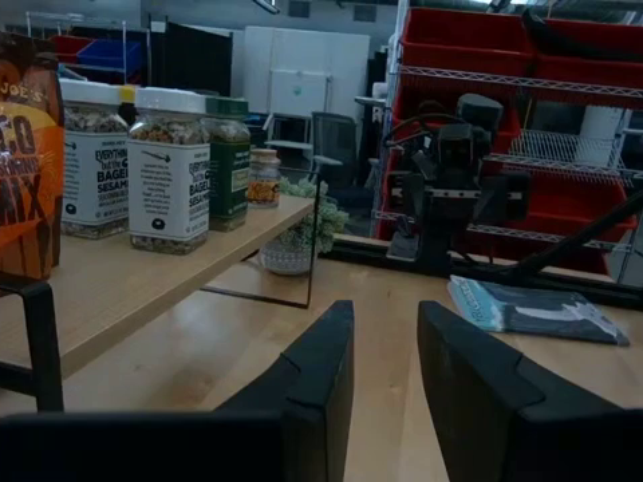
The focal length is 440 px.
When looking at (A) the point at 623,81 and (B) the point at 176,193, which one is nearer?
(B) the point at 176,193

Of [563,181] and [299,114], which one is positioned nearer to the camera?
[563,181]

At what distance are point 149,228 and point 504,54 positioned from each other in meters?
2.042

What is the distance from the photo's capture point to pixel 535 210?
208.2 centimetres

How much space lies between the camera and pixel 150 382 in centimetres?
39.3

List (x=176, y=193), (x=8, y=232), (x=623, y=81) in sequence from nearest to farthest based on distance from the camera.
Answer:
(x=8, y=232) < (x=176, y=193) < (x=623, y=81)

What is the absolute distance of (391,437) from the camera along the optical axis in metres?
0.345

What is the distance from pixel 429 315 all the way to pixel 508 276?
0.684m

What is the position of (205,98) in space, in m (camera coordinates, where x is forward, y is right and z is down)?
(0.301, -0.078, -0.097)

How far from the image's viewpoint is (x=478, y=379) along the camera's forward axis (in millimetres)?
66

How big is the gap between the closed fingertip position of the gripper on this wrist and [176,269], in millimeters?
199

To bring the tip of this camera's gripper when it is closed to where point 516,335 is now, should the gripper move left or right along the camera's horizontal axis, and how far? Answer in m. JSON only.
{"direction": "right", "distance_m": 0.234}

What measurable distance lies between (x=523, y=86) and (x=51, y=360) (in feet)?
7.357

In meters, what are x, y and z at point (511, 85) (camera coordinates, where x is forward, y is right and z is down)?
(1.983, 0.889, -0.732)

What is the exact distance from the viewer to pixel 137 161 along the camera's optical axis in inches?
11.09

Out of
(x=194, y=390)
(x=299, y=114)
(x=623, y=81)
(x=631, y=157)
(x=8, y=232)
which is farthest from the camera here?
(x=299, y=114)

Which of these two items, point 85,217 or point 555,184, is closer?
point 85,217

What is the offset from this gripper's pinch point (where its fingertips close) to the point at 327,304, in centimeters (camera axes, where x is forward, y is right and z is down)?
(47.7, -0.8, 6.5)

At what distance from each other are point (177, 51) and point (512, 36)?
2.534 m

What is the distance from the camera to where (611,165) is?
2.075 m

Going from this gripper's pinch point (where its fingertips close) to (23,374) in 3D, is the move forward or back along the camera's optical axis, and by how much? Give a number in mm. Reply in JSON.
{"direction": "forward", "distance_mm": 56}

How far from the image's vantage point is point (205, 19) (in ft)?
15.022

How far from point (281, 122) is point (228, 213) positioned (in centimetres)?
502.3

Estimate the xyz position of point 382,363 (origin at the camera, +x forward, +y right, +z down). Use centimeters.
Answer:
(45.3, 6.5, 12.9)

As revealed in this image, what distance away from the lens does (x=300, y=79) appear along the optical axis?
15.464 ft

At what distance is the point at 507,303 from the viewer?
62.2 cm

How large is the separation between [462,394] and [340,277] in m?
0.613
